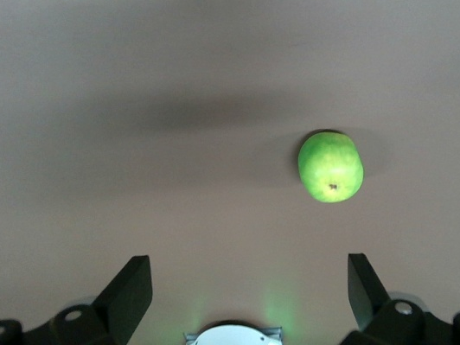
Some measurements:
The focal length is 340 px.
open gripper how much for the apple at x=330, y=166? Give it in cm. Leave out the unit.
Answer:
7.4
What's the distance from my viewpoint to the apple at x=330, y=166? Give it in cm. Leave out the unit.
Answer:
37.6
